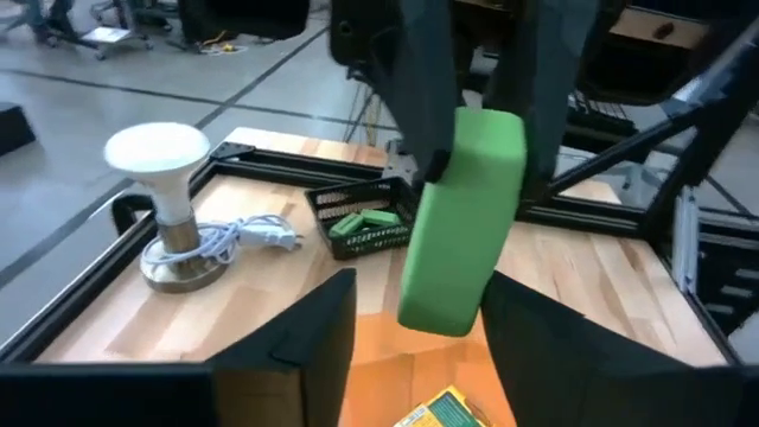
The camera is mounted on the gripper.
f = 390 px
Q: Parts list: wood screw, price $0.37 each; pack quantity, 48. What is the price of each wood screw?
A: $0.37
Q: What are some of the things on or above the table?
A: There is a lamp, a basket, some green blocks and an orange sheet.
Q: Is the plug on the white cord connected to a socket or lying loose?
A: It is unplugged and lying loose on the table.
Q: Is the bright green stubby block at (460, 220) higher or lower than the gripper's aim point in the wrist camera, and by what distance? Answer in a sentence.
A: Moving 0.024m up aligns it.
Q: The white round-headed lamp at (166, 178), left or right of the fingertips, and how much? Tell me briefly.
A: Just about 0.223m to the left.
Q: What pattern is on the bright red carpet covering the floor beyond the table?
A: There is no red carpet there; the floor is grey and hard with dark lines.
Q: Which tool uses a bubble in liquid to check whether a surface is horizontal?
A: A spirit level
